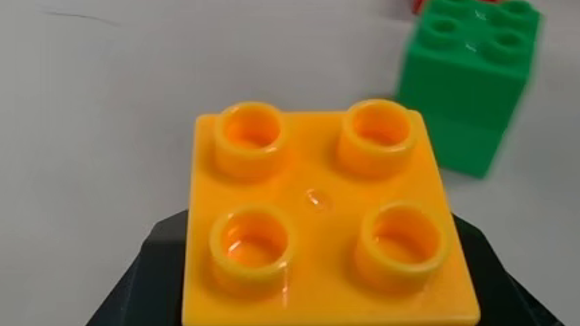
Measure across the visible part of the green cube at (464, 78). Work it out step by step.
Real size ≈ 3.0 cm
Edge pixels: (403, 63), (521, 93)
Size in pixels = √((521 − 403)² + (93 − 63)²) = 122 px
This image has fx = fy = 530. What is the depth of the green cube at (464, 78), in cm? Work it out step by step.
Distance = focal length × real size ÷ size in pixels = 530 × 3.0 ÷ 122 = 13.0 cm
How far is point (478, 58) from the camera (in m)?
0.135
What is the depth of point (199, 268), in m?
0.064
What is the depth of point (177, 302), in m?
0.069
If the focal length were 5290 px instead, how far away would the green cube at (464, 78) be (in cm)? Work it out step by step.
Distance = focal length × real size ÷ size in pixels = 5290 × 3.0 ÷ 122 = 130.1 cm
